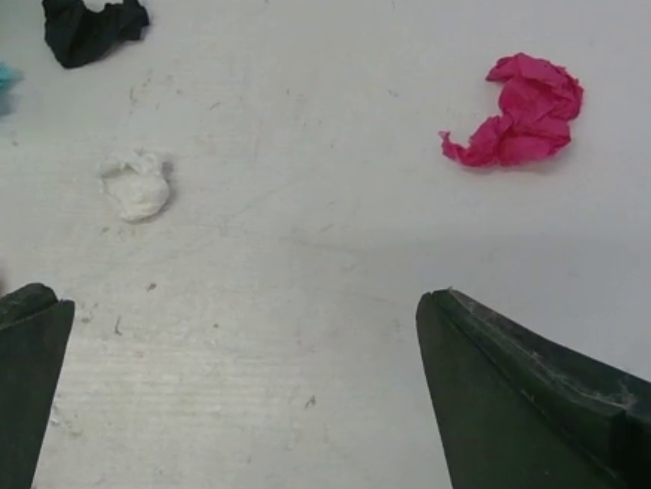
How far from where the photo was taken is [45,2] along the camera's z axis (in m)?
0.397

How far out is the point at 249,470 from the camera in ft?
1.064

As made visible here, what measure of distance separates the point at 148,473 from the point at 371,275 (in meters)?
0.154

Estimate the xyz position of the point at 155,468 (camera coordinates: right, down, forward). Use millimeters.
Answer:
(-87, 114, 325)

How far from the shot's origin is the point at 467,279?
35.0 cm

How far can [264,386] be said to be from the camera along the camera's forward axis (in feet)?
1.103

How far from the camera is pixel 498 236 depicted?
0.357 metres

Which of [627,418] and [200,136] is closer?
[627,418]

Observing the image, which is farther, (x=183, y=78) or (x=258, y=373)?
(x=183, y=78)

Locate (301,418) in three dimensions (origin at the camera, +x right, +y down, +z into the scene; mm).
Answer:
(-13, 88, 331)

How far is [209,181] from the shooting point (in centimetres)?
37.1

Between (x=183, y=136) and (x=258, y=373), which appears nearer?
(x=258, y=373)

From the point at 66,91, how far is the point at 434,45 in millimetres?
230

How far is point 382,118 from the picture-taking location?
37.9cm

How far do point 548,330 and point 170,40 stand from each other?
27.8 cm

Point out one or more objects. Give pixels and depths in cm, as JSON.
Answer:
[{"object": "magenta scrap", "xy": [522, 109], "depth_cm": 36.3}, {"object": "white scrap", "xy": [136, 184], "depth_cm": 35.9}]

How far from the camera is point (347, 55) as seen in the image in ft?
1.286

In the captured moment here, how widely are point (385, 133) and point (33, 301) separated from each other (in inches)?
10.96
